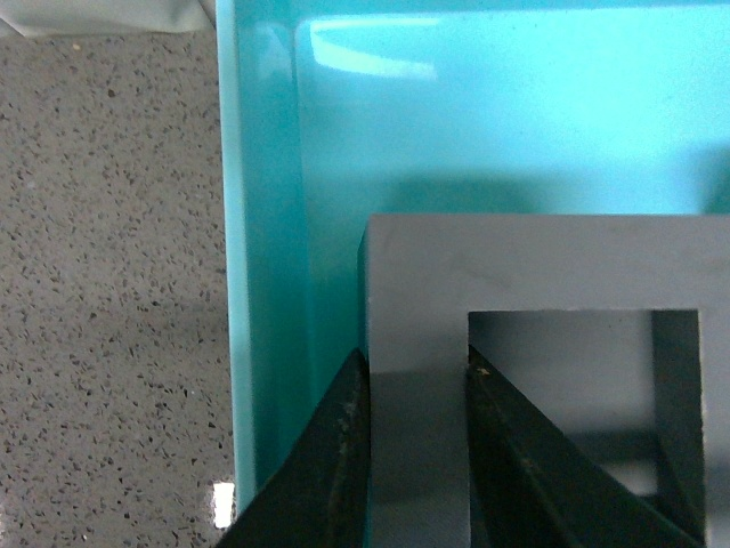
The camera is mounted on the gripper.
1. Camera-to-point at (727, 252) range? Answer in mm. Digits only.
94
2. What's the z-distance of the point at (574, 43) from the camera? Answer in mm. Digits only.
205
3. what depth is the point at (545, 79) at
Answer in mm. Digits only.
202
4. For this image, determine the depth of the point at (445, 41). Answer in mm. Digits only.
199
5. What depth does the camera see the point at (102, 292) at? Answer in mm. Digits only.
185
